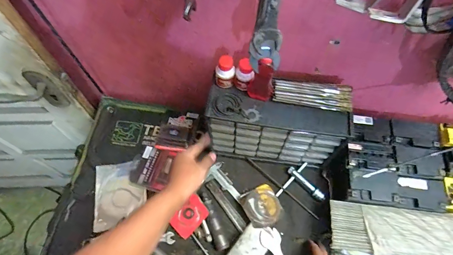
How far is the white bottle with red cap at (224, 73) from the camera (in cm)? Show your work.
Edge pixels: (228, 55), (221, 87)
Real size ≈ 6.8 cm
Apparent size = √((228 − 221)² + (87 − 55)²) = 33 px
Focal length ≈ 280 px
Depth = focal length × real size / apparent size = 280 × 6.8 / 33 = 57.7 cm
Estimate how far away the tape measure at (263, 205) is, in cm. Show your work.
Edge pixels: (251, 189), (272, 226)
Real size ≈ 10.4 cm
Apparent size = √((272 − 251)² + (226 − 189)²) = 43 px
Depth = focal length × real size / apparent size = 280 × 10.4 / 43 = 67.7 cm
